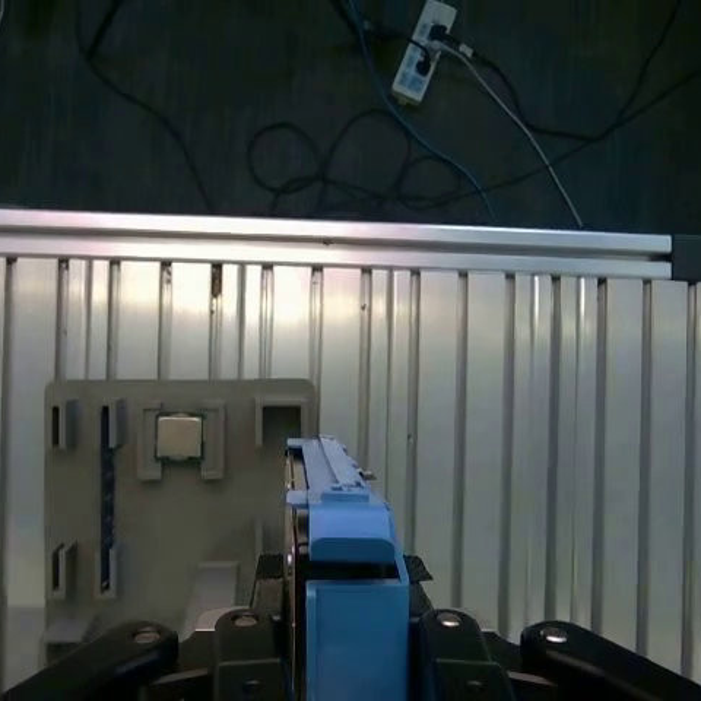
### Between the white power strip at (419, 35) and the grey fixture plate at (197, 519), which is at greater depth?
The white power strip

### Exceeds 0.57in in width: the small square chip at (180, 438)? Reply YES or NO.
YES

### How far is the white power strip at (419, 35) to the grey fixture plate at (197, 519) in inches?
Approx. 49.3in

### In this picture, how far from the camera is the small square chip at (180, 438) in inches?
Approx. 17.1in

